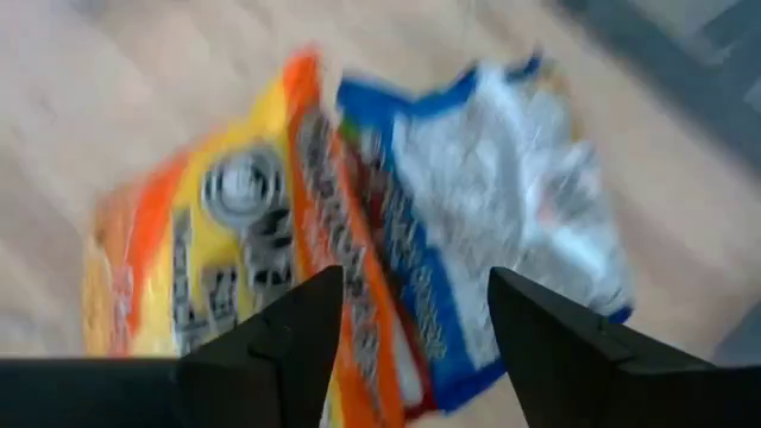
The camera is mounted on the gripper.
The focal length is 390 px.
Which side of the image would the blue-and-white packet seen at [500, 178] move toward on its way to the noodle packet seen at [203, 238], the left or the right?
left
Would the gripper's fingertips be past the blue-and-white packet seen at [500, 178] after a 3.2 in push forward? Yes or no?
yes
